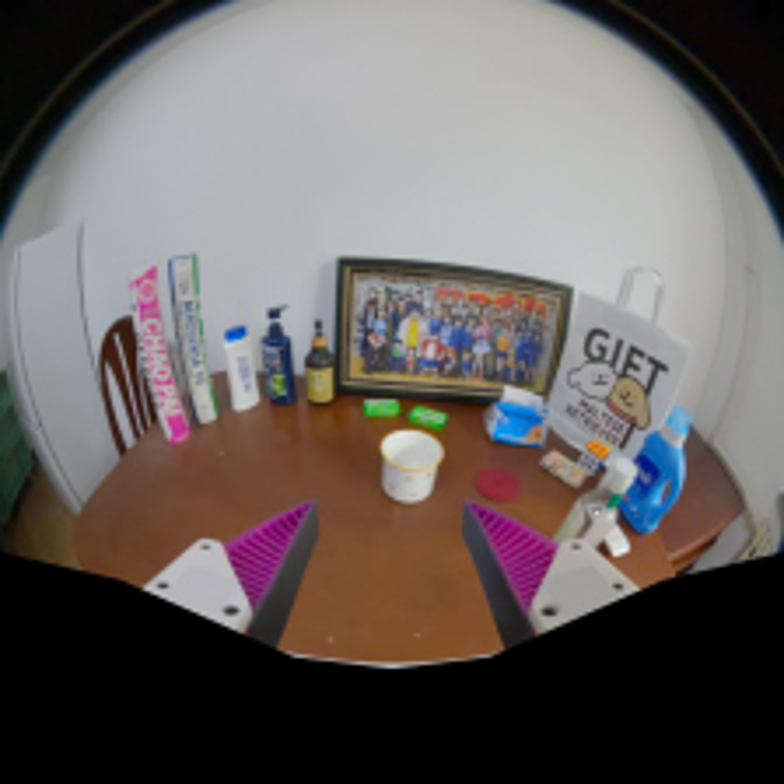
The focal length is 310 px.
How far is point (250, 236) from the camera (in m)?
0.68
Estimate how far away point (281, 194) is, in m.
0.63
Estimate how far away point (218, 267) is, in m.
0.71
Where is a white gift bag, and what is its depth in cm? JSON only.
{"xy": [617, 376], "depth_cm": 52.0}
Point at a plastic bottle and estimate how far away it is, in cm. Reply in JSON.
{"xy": [274, 348], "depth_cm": 64.1}
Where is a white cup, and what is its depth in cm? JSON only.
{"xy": [397, 481], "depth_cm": 46.4}
